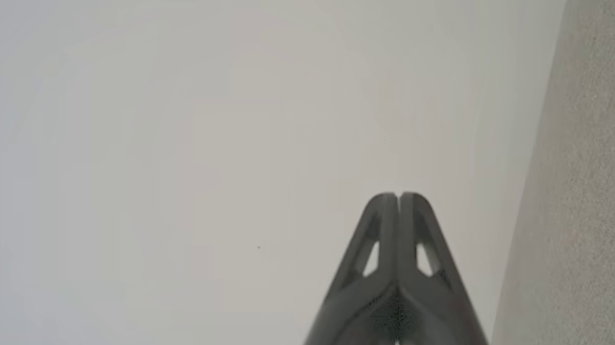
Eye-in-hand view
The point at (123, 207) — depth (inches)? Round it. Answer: 27 in
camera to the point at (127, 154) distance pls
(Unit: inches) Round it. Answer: 26 in
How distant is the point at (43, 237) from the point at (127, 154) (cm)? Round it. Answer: 17 cm
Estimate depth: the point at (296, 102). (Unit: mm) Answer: 602 mm
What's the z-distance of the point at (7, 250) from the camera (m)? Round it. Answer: 0.73 m
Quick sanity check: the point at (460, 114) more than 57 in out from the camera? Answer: no
